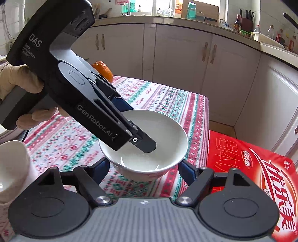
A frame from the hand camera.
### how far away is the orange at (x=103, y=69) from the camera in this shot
0.373 m.

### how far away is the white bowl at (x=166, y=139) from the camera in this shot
0.183 m.

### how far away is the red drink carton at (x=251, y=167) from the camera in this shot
0.224 m.

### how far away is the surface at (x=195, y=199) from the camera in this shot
0.055 m.

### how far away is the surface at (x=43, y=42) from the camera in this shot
0.069 m.

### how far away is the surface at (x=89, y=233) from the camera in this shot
0.034 m.

